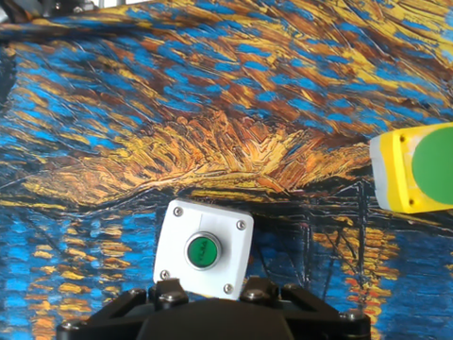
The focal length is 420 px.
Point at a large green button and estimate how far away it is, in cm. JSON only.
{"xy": [452, 166], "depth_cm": 32.9}
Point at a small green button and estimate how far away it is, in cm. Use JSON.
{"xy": [203, 250], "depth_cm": 33.2}
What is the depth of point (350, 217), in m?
0.413
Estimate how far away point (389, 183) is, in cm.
36.9
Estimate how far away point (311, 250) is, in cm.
41.3
